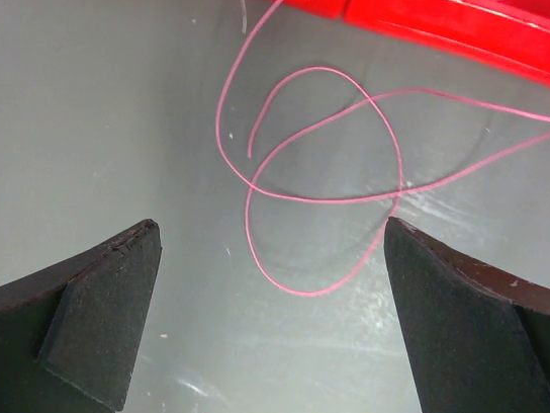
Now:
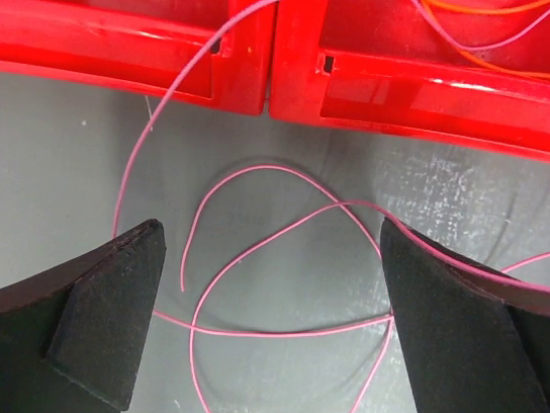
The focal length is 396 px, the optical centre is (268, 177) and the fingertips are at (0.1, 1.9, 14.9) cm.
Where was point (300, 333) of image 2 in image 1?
[330, 200]
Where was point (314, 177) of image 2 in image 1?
[358, 80]
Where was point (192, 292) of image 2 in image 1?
[255, 159]
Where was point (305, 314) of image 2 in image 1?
[336, 186]
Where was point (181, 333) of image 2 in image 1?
[241, 192]
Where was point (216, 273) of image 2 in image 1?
[274, 147]
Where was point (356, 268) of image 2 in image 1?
[377, 154]
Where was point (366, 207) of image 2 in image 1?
[392, 107]
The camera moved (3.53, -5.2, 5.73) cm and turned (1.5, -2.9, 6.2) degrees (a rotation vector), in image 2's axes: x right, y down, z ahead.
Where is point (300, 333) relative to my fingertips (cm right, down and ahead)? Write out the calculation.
Same point in image 1: (330, 200)
Lens distortion: small
Without the rotation = (330, 200) rotated by (-1.5, 2.9, -6.2) degrees = (354, 203)
Disparity in y = 203 - 333 = -130 px
Pixels from centre = 203 - 177 = 26 px
Depth = (focal length * move down - pixels from centre * move ahead) / disparity = (396 * (-5.2) - 26 * 5.73) / (-130) = (-2059.2 - 148.98) / (-130) = -2208.18 / (-130) = 17.0 cm
Right of the camera = (x - centre x) * depth / focal length = (300 - 268) * 17.0 / 396 = 1.4 cm
Down from the camera = (y - centre y) * depth / focal length = (333 - 177) * 17.0 / 396 = 6.7 cm
From the fingertips = (right, down, depth) - fingertips = (1.4, 6.7, 17.0) - (0.1, 1.9, 14.9) = (1.3, 4.8, 2.1) cm
Would the fingertips close on that exact spot? no
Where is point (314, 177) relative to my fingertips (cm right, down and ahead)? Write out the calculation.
Same point in image 1: (358, 80)
Lens distortion: small
Without the rotation = (358, 80) rotated by (-1.5, 2.9, -6.2) degrees = (368, 80)
Disparity in y = 80 - 177 = -97 px
Pixels from centre = 80 - 177 = -97 px
Depth = (focal length * move down - pixels from centre * move ahead) / disparity = (396 * (-5.2) - (-97) * 5.73) / (-97) = (-2059.2 - (-555.81)) / (-97) = -1503.39 / (-97) = 15.5 cm
Right of the camera = (x - centre x) * depth / focal length = (314 - 268) * 15.5 / 396 = 1.8 cm
Down from the camera = (y - centre y) * depth / focal length = (177 - 177) * 15.5 / 396 = 0.0 cm
From the fingertips = (right, down, depth) - fingertips = (1.8, 0.0, 15.5) - (0.1, 1.9, 14.9) = (1.7, -1.9, 0.6) cm
Would the fingertips close on that exact spot? no
